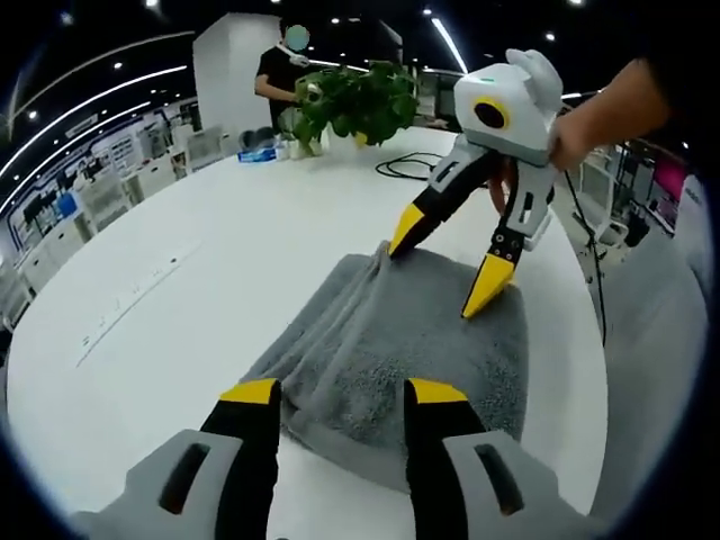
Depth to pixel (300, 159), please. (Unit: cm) About 66.8 cm
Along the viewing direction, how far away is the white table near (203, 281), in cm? About 25.7 cm
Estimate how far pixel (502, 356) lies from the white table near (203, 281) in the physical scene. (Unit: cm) About 31.9 cm
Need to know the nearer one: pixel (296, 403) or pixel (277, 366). Pixel (296, 403)
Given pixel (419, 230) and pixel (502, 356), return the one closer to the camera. Pixel (502, 356)
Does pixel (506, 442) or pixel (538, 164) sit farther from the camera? Pixel (538, 164)
